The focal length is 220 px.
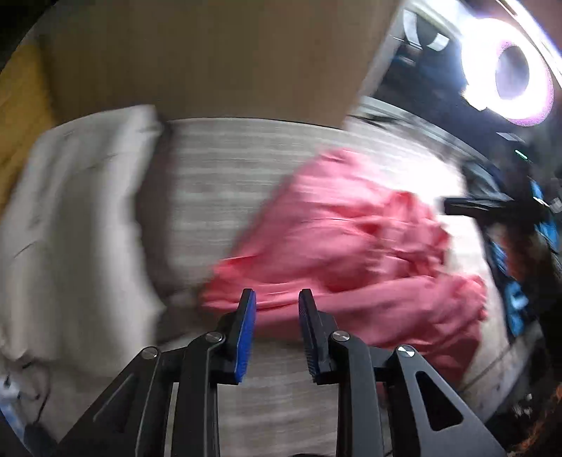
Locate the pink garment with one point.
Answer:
(351, 253)

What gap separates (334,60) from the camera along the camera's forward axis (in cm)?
24.2

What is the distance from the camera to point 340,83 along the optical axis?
27.4cm

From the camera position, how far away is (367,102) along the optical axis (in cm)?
41.9

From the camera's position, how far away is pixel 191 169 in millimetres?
257

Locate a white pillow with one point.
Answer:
(70, 225)

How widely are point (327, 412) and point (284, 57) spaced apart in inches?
18.00

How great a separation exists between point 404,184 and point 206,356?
0.382 m

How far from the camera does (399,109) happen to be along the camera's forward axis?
42.1 cm

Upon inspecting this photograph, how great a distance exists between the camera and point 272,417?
0.150m

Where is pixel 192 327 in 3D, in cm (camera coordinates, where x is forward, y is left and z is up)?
(17.8, 8.1, -8.6)

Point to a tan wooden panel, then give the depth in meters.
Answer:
(211,56), 0.237 meters

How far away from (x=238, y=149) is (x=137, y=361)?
28.3cm

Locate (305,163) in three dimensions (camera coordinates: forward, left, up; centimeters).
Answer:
(29.4, -3.8, 10.3)

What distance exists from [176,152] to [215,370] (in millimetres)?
291

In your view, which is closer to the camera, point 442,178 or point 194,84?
point 194,84

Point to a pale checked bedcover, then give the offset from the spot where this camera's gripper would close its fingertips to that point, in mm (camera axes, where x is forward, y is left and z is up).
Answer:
(218,183), offset (122, 74, 99)

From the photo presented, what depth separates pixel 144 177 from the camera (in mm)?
237

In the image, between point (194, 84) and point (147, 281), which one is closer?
point (147, 281)

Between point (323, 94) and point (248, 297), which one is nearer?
point (248, 297)

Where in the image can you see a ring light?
[509, 74]

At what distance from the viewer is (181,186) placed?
243 millimetres
